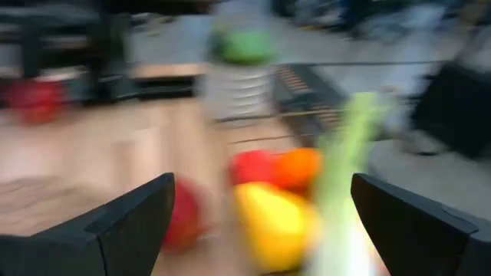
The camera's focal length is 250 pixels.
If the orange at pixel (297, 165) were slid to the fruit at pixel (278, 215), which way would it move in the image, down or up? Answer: down
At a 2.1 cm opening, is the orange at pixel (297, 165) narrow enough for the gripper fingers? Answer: no
